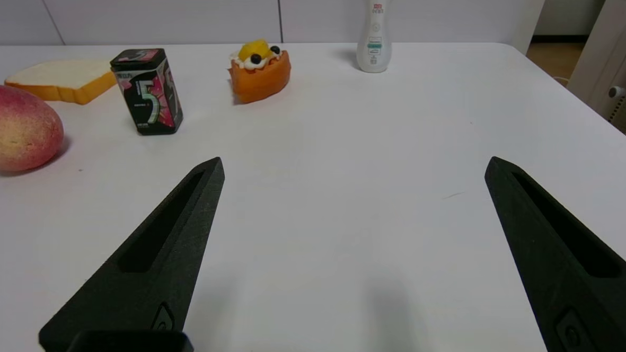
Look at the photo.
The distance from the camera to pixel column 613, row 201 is 0.277m.
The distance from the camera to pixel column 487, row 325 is 0.198m.
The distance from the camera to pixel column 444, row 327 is 0.199m.
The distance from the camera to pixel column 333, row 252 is 0.246m.
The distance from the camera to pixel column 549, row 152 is 0.334m.
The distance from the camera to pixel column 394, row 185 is 0.303m.
